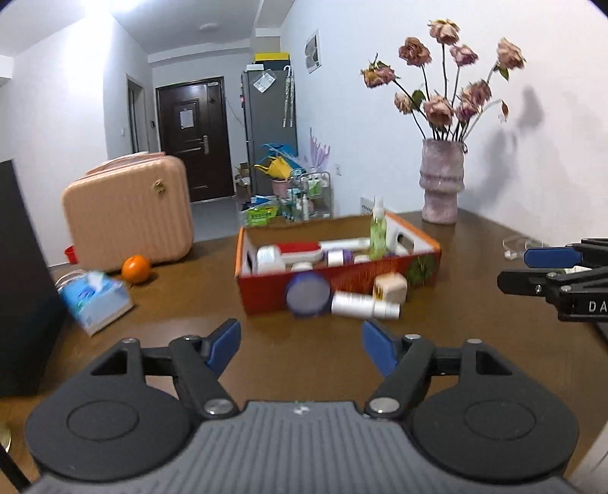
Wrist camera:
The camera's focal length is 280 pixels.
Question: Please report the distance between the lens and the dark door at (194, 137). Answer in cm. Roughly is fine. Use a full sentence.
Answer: From the look of it, the dark door at (194, 137) is 419cm from the camera.

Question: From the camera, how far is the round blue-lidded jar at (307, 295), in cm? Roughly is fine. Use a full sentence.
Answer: The picture puts the round blue-lidded jar at (307, 295) at a depth of 39cm.

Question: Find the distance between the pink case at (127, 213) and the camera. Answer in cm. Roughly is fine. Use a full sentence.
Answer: Along the camera's viewing axis, the pink case at (127, 213) is 52cm out.

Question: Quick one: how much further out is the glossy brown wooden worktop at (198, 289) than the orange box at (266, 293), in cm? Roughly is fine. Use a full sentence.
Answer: With the orange box at (266, 293) set to zero depth, the glossy brown wooden worktop at (198, 289) sits at 10cm.

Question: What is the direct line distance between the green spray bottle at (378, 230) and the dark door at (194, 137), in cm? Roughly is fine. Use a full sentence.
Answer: The estimated distance from the dark door at (194, 137) to the green spray bottle at (378, 230) is 456cm.

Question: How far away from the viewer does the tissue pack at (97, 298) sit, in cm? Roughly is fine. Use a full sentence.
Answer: The tissue pack at (97, 298) has a depth from the camera of 37cm.

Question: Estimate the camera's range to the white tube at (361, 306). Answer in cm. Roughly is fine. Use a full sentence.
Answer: The z-distance from the camera to the white tube at (361, 306) is 38cm.

